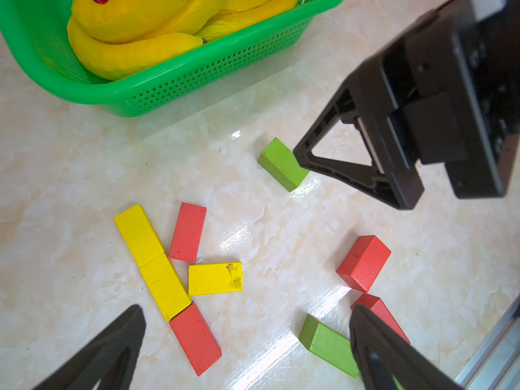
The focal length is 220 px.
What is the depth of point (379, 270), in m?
0.262
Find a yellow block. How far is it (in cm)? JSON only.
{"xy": [211, 278], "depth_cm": 24.3}
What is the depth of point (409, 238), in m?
0.310
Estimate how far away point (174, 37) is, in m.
0.226
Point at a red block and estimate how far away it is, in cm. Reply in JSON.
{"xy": [200, 345], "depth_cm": 22.8}
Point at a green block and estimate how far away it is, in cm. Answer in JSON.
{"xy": [278, 160], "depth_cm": 27.2}
